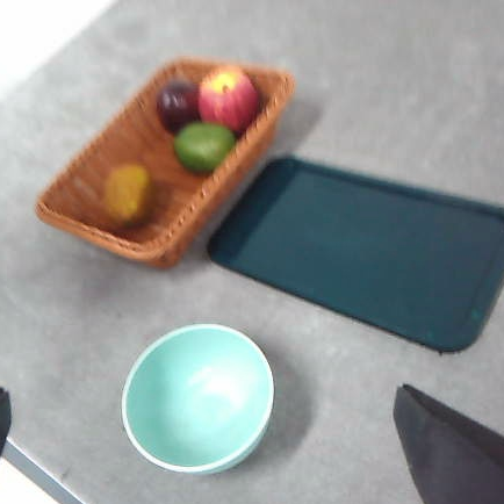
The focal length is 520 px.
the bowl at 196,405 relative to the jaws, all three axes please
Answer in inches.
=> left 0.2, then down 7.6, then forward 10.8
